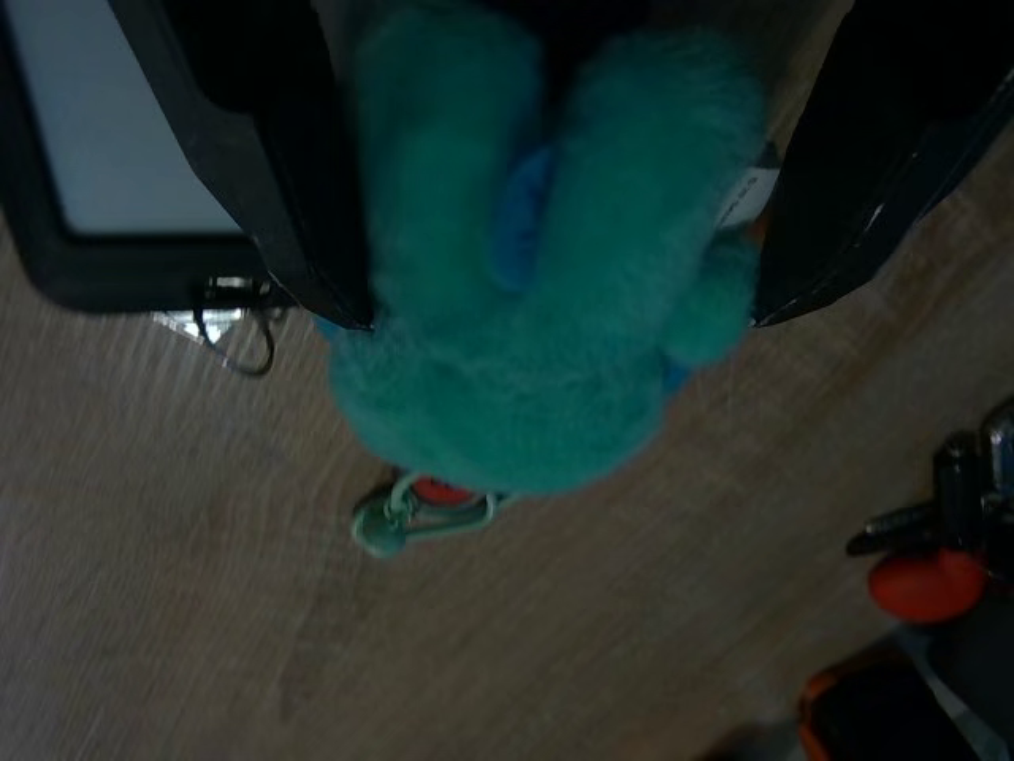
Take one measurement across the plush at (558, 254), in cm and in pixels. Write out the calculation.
Physical size: about 5.7 cm
Opposite edges: (370, 237), (755, 272)
Size in the image = sqrt((755 - 370)^2 + (272 - 237)^2) = 387 px
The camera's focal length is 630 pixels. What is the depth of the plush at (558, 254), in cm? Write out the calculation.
Depth = focal length * physical size / size in the image = 630 * 5.7 / 387 = 9.3 cm
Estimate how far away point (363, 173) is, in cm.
8.8
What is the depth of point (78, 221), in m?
0.110
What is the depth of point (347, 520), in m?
0.188
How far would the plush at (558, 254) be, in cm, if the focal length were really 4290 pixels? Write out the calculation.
Depth = focal length * physical size / size in the image = 4290 * 5.7 / 387 = 63.2 cm
